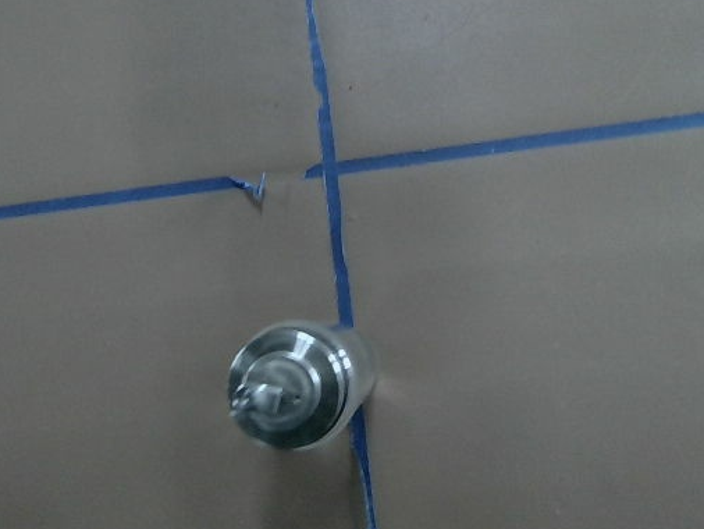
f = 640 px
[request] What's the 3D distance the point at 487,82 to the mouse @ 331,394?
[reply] mouse not visible
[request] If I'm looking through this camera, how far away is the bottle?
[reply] about 0.275 metres
